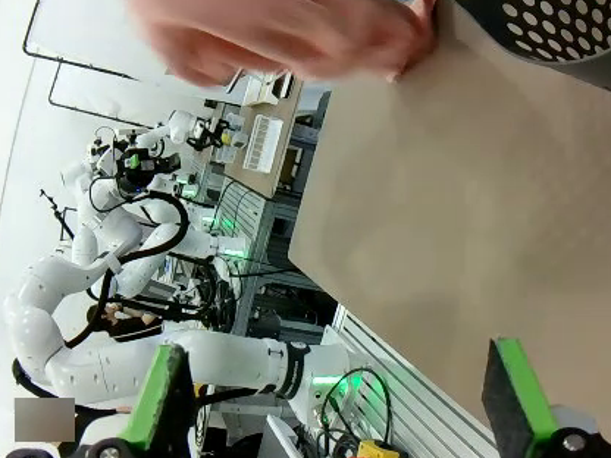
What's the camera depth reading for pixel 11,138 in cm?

Depth: 375.4 cm.

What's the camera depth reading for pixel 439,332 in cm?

Depth: 67.6 cm.

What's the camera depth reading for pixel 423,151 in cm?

Depth: 80.9 cm.

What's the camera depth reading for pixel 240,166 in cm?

Depth: 272.8 cm.

